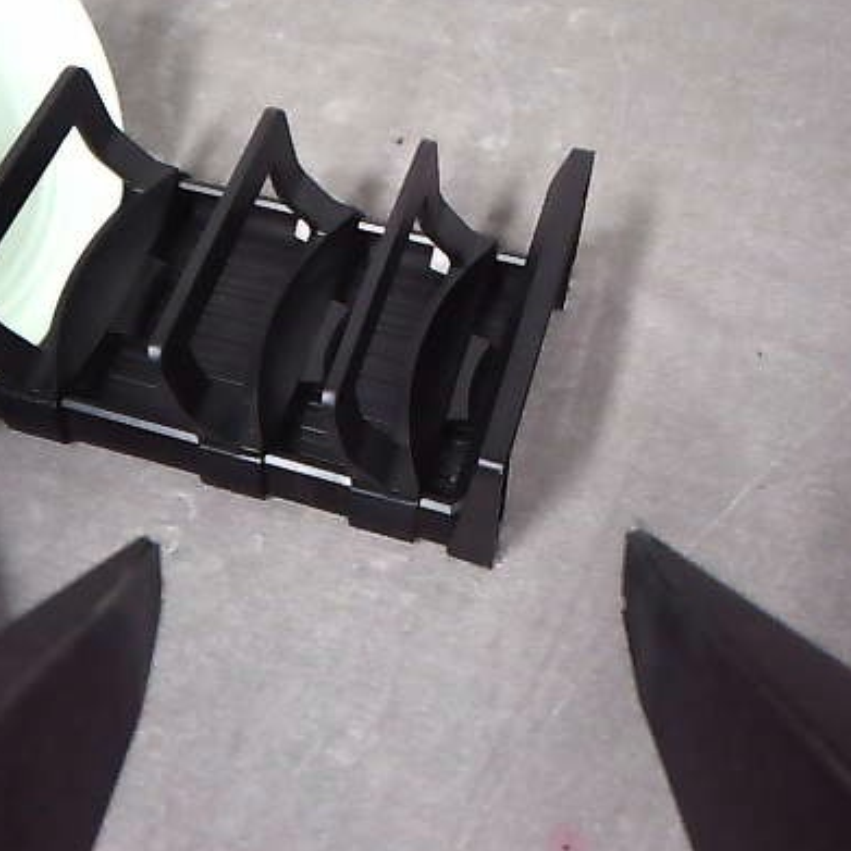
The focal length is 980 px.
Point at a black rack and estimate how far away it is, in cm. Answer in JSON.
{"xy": [305, 351], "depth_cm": 35.9}
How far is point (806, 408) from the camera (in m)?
0.350
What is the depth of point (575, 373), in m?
0.362
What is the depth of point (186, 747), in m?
0.303
